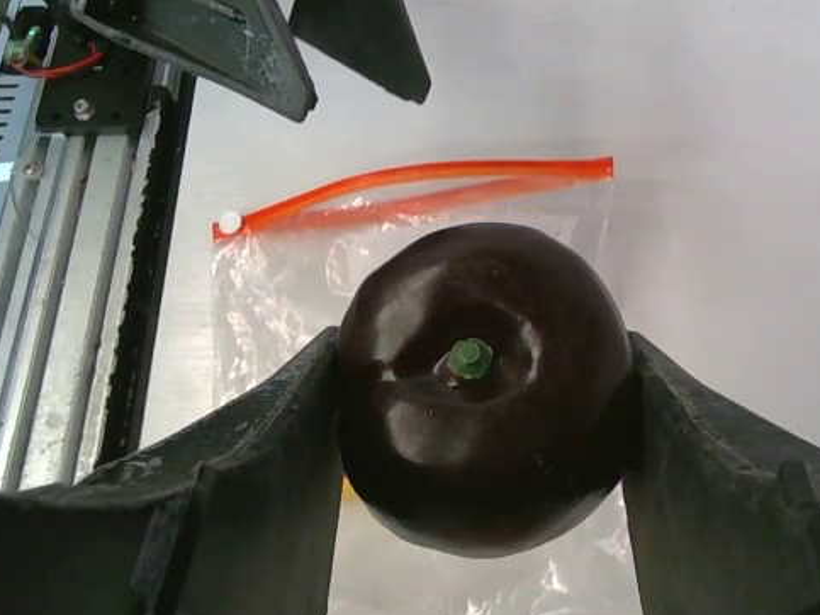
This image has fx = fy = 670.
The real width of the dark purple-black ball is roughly 52 millimeters.
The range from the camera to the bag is 422 millimeters.
